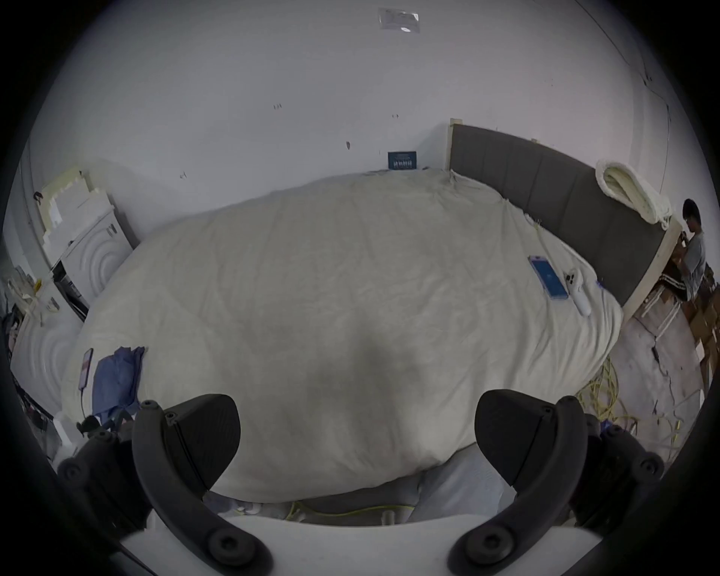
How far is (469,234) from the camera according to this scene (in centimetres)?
55.4

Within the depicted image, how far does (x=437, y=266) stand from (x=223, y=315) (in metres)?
0.51

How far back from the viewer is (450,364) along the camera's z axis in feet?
1.03

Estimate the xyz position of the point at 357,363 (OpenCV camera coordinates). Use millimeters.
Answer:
(-4, 121, 334)

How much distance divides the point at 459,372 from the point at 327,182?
102.9 centimetres

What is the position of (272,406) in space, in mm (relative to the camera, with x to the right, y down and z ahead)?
(-137, 184, 284)

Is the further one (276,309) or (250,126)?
(250,126)

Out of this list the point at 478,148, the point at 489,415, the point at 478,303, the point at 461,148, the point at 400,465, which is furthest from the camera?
the point at 461,148

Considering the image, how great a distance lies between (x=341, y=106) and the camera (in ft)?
2.72

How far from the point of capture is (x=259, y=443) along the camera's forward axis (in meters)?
0.24

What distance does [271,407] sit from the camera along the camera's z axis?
0.927ft

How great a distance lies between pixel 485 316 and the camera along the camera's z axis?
37.0 cm

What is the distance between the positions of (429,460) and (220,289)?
57.0cm

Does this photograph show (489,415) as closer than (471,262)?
Yes

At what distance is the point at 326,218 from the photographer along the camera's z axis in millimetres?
679

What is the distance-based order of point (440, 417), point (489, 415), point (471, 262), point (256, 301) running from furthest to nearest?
point (471, 262) → point (256, 301) → point (440, 417) → point (489, 415)

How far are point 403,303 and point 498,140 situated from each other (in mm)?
837

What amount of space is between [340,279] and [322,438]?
317mm

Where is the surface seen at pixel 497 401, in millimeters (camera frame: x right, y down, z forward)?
(57, 46, 68)

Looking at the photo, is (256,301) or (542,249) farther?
(542,249)

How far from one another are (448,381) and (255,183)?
1261 mm

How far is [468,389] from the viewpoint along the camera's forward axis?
281 millimetres

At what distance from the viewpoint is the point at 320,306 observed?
421 millimetres
